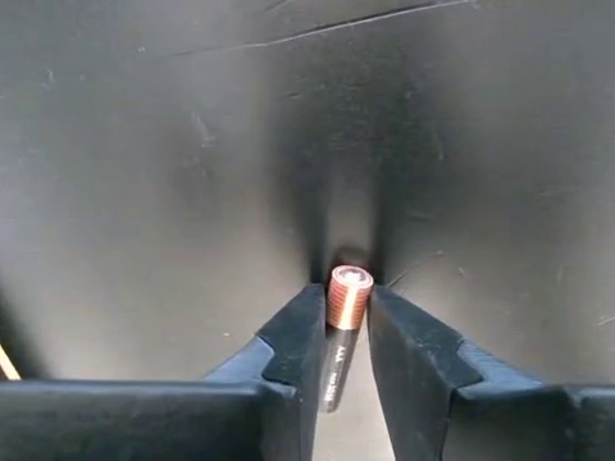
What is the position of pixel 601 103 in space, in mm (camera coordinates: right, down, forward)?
(65, -28, 91)

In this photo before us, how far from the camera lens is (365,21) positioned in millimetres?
90

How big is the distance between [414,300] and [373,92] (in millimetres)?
56

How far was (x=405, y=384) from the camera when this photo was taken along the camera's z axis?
7.5 cm

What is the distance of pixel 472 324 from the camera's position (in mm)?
116

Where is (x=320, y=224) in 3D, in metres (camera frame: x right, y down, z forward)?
(0.004, -0.001, 0.109)

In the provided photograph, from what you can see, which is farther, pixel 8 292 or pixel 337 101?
pixel 8 292

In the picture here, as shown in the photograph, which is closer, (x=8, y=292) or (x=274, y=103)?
(x=274, y=103)

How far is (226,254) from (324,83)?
5.2 centimetres

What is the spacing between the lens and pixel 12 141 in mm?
108

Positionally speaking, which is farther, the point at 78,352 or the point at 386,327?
the point at 78,352

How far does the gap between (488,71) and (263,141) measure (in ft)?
0.18

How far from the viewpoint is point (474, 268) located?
0.360 ft

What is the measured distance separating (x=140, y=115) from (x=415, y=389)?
0.287ft

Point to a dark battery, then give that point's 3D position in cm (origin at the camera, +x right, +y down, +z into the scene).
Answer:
(340, 336), at (0.9, 2.8, 11.1)

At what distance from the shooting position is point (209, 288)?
12.0 centimetres

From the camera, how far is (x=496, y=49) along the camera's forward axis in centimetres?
8.9

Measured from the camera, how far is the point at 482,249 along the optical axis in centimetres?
10.7
